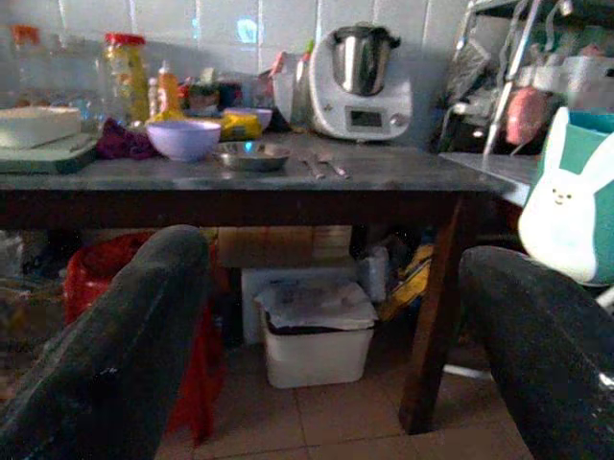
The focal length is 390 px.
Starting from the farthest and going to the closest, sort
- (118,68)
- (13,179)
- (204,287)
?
1. (118,68)
2. (13,179)
3. (204,287)

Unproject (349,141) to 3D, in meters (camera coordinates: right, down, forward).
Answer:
(0.103, -0.241, 1.068)

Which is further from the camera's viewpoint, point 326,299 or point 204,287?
point 326,299

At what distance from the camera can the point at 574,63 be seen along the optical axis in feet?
3.428

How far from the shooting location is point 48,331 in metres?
0.990

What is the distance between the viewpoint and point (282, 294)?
1.179m

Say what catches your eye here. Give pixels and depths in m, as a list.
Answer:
- steel jug (361, 82): 1.043 m

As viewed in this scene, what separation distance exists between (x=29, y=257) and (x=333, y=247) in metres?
0.873

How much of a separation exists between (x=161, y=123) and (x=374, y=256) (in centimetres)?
72.7

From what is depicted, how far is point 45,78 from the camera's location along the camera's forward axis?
1.027 meters

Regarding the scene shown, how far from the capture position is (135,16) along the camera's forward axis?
107.3cm

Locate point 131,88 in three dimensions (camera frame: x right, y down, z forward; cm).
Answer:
(-50.6, -39.3, 107.6)

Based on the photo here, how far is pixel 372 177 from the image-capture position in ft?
2.377

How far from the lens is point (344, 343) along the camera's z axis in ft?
3.621

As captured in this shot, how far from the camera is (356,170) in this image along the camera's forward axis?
0.774 meters

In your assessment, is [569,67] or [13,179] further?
[569,67]

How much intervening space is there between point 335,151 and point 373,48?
0.321m

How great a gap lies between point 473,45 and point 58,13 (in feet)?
3.833
